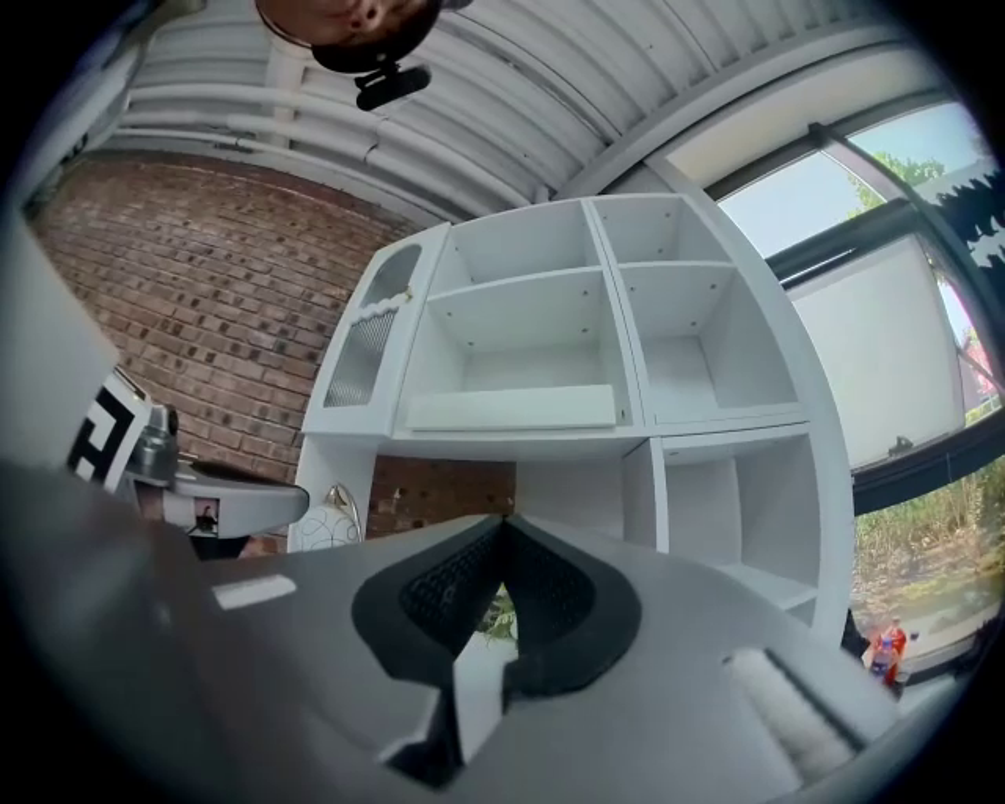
the board at (511, 410) width, estimated: 0.060 m.
